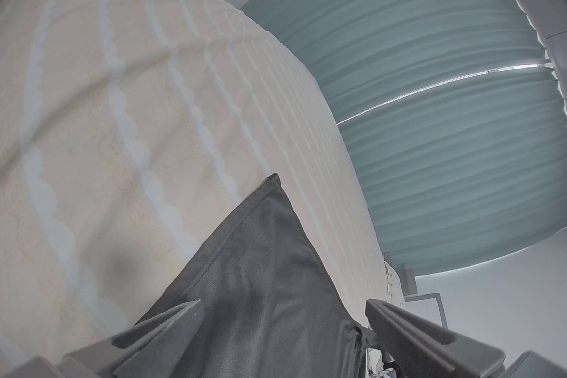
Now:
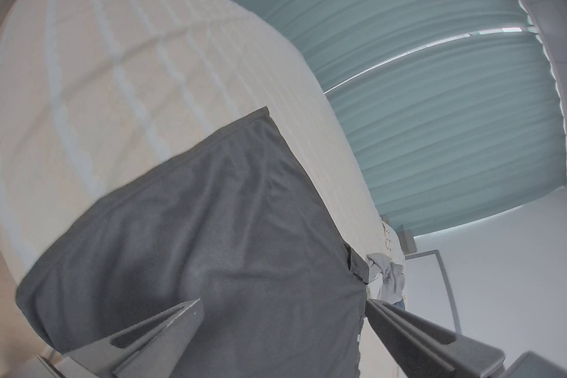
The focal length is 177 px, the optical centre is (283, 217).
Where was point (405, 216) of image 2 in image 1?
[408, 255]
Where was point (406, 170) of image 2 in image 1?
[413, 210]
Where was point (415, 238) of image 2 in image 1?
[417, 278]
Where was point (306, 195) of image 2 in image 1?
[317, 289]
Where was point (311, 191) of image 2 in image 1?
[323, 279]
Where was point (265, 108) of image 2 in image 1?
[276, 177]
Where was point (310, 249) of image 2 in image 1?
[316, 358]
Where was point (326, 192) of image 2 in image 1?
[338, 266]
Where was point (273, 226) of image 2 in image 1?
[276, 359]
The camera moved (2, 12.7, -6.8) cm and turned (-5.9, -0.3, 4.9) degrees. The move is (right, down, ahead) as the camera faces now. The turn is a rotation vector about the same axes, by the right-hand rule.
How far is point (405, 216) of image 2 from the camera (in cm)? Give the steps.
In image 1: (408, 255)
Lens distortion: too large to triangulate
Depth by eye ~ 161.3 cm
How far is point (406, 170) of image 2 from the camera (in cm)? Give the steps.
In image 1: (413, 210)
Lens distortion: too large to triangulate
Depth by eye ~ 138.4 cm
